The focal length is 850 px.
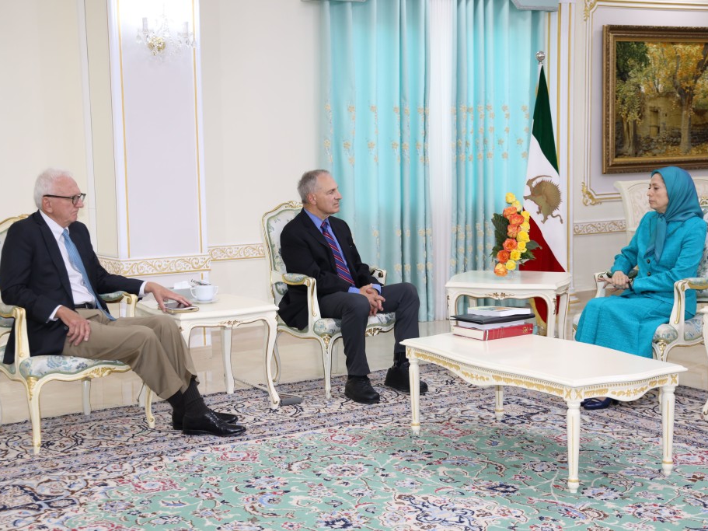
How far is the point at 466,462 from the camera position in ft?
12.6

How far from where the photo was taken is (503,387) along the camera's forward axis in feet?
16.4

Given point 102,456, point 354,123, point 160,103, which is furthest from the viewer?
point 354,123

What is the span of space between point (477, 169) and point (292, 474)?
453cm

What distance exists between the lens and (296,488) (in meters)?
3.56

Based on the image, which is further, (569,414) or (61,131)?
(61,131)

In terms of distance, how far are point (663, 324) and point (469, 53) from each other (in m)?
3.50

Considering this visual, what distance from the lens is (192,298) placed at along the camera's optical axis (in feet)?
15.9

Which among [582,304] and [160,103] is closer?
[160,103]

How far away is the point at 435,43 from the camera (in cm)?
733

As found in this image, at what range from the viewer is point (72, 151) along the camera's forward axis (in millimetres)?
6140

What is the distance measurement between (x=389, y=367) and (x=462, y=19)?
3311 mm

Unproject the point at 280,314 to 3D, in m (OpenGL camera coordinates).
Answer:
(-0.46, -0.31, -5.34)

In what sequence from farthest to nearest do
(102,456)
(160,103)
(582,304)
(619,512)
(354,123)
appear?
(582,304) → (354,123) → (160,103) → (102,456) → (619,512)

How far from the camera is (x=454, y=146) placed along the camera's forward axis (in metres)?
7.48

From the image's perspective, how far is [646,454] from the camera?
12.8 ft

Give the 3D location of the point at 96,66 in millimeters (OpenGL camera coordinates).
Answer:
(-1794, 1388, -5905)

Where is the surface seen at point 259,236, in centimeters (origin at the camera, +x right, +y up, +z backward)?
(-77, 23, -691)

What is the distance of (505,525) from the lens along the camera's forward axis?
123 inches

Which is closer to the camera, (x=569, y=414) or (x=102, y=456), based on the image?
(x=569, y=414)

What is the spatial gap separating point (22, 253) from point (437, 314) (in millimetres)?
4270

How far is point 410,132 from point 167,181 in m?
2.32

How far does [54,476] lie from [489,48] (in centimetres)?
535
